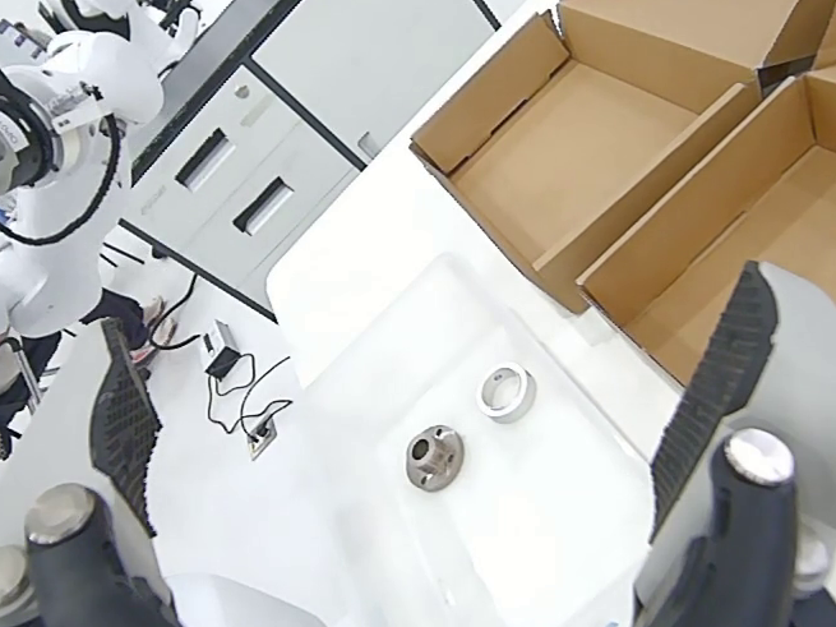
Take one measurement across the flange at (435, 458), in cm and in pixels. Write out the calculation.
Actual size ≈ 5.2 cm
Edges: (435, 425), (435, 491)
Apparent size = 491 − 425 = 66 px
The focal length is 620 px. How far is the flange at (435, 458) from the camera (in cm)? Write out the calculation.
Distance = focal length × actual size / apparent size = 620 × 5.2 / 66 = 48.8 cm
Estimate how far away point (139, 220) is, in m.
1.020
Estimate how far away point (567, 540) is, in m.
0.414
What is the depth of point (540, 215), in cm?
60.2
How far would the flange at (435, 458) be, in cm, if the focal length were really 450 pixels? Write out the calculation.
Distance = focal length × actual size / apparent size = 450 × 5.2 / 66 = 35.5 cm
